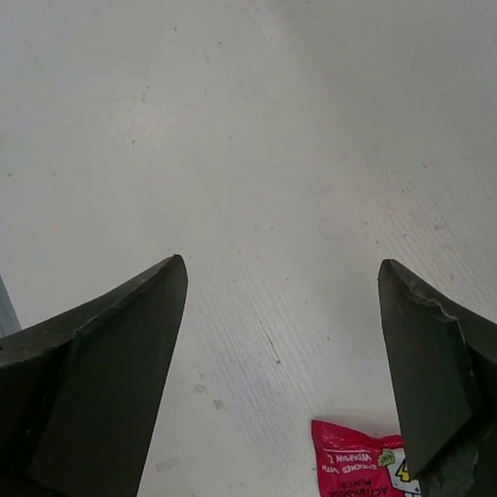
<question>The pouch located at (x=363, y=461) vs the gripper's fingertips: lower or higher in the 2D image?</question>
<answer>The pouch located at (x=363, y=461) is lower in the 2D image.</answer>
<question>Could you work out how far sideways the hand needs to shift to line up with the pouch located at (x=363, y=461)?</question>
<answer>Around 4.2 centimetres right.</answer>
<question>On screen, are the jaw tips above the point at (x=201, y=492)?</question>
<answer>Yes.</answer>
